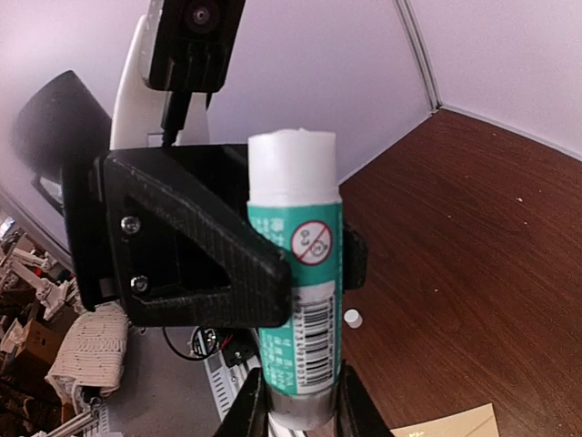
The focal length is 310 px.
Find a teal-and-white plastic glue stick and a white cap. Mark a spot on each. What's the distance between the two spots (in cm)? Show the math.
Teal-and-white plastic glue stick: pixel (296, 200), depth ≈ 6.7 cm
White cap: pixel (292, 163), depth ≈ 6.7 cm
Difference in the image plane ≈ 0.8 cm
Depth difference = 6.7 - 6.7 = 0.0 cm
Straight-line distance = √(difference in the image plane² + depth difference²) = √(0.8² + 0.0²) = 0.8 cm
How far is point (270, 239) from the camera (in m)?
0.069
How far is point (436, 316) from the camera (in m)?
0.411
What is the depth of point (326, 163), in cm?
7.0
